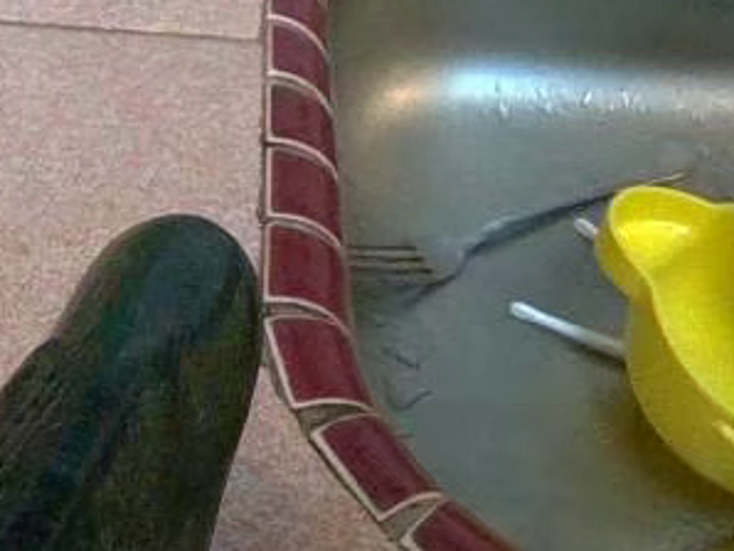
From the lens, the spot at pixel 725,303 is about 303 millimeters away.
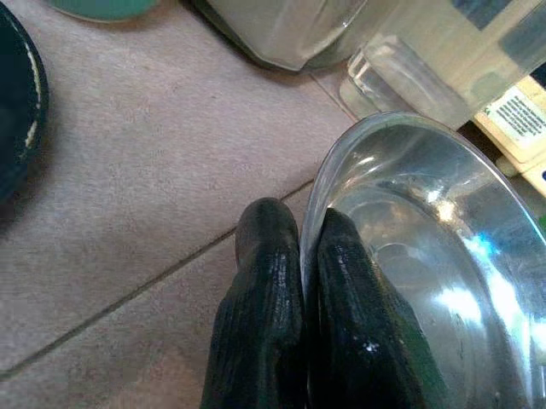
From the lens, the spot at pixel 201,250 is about 125 millimeters away.
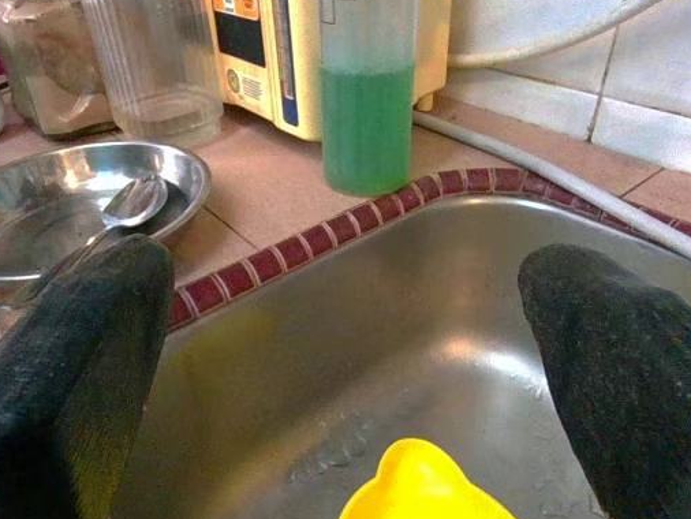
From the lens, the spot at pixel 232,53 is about 414 millimeters away.
